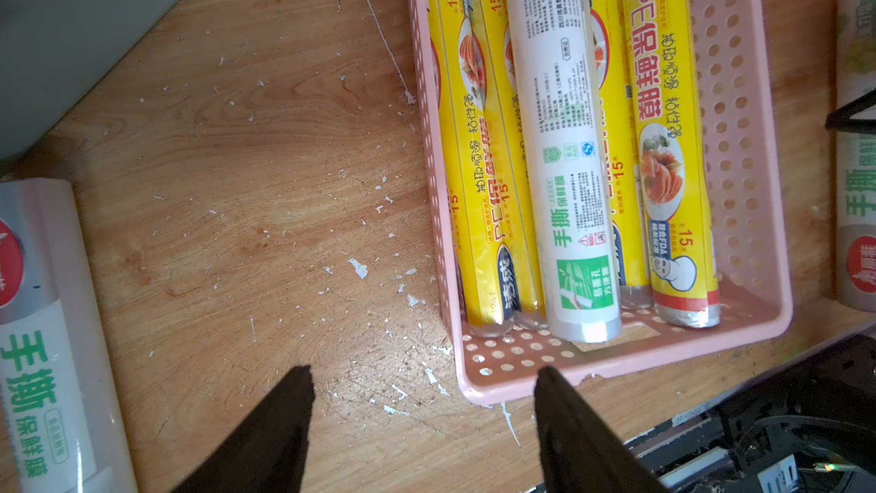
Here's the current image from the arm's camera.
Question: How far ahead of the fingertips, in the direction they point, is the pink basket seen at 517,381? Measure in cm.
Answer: roughly 7.2cm

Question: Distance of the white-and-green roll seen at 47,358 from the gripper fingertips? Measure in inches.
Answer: roughly 10.0in

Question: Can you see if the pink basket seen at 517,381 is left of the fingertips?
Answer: no

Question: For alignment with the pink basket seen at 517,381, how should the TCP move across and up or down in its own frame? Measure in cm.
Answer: 6.4cm right; 10.2cm down

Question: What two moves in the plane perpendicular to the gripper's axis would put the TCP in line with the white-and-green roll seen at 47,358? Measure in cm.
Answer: 22.8cm left; 8.4cm down

